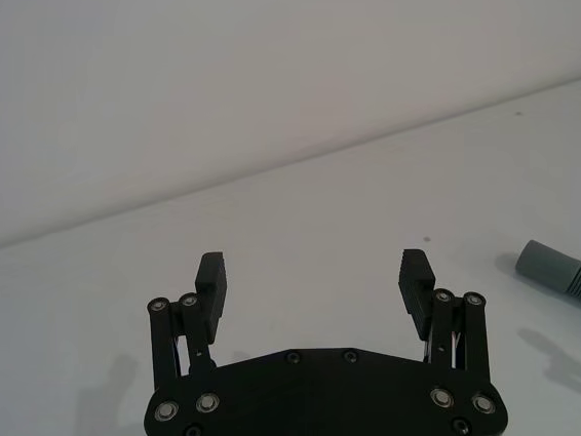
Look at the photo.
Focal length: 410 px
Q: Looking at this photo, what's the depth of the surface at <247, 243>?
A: It's roughly 37.9 centimetres from the lens.
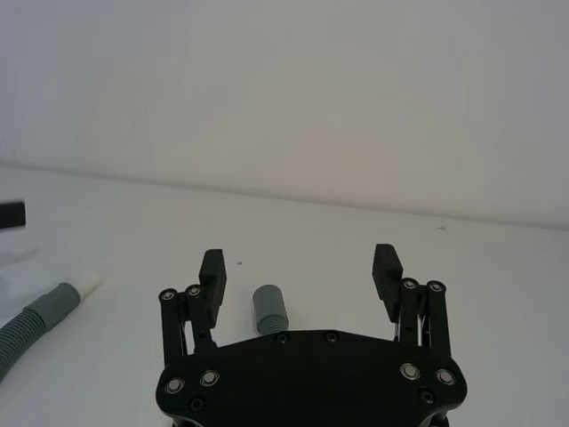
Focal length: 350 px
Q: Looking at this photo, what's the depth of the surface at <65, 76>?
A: It's roughly 47.0 centimetres from the lens.
